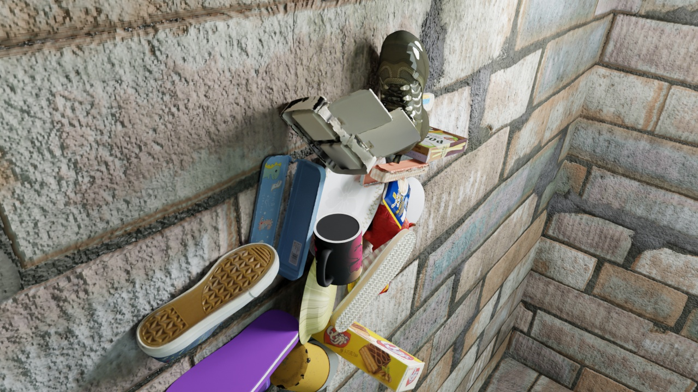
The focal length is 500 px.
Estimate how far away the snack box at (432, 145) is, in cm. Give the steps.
Opposite edges: (405, 155), (467, 139)
Real size across the line of sight ≈ 13.9 cm
Size in the image = √((467 - 405)² + (155 - 139)²) = 64 px
Distance = focal length · real size / size in the image = 500 · 13.9 / 64 = 108.6 cm
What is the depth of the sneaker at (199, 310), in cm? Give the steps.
Opposite edges: (144, 352), (274, 249)
Real size across the line of sight ≈ 24.6 cm
Size in the image = √((274 - 144)² + (352 - 249)²) = 166 px
Distance = focal length · real size / size in the image = 500 · 24.6 / 166 = 74.1 cm
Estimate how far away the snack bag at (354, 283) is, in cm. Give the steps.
Opposite edges: (347, 286), (389, 286)
Real size across the line of sight ≈ 10.3 cm
Size in the image = 389 - 347 = 42 px
Distance = focal length · real size / size in the image = 500 · 10.3 / 42 = 122.6 cm
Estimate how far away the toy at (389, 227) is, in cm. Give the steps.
Opposite edges: (393, 218), (372, 249)
Real size across the line of sight ≈ 8.5 cm
Size in the image = √((393 - 372)² + (249 - 218)²) = 37 px
Distance = focal length · real size / size in the image = 500 · 8.5 / 37 = 114.9 cm
